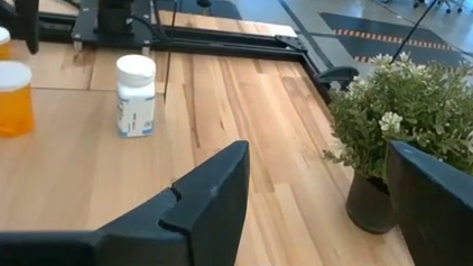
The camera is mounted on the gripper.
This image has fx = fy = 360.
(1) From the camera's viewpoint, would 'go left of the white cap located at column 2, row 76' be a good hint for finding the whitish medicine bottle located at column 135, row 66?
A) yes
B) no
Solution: B) no
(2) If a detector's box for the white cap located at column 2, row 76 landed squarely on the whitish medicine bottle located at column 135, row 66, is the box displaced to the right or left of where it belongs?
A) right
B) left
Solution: A) right
